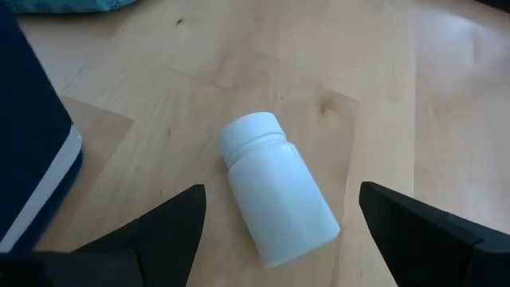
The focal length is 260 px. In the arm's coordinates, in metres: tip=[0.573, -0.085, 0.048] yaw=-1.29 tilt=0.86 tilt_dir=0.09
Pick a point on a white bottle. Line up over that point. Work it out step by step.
White bottle: at (278, 191)
Where the gripper would land: (278, 193)
Gap right in the image ≈ -0.001 m
Gap up in the image ≈ 0.001 m
Image right, in the arm's axes = (cos(yaw), sin(yaw)) = (cos(-1.29), sin(-1.29)) = (0.277, -0.961)
Image up, in the arm's axes = (-sin(yaw), cos(yaw)) = (0.961, 0.277)
Move = gap right × image right + gap up × image up = -0.001 × (0.277, -0.961) + 0.001 × (0.961, 0.277) = (0.001, 0.001) m
New position = tip + move = (0.573, -0.085) + (0.001, 0.001) = (0.574, -0.084) m
Distance to move = √(0.001² + 0.001²) = 0.001 m
Lined up before moving (within 0.02 m)? 0.001 < 0.02, so yes
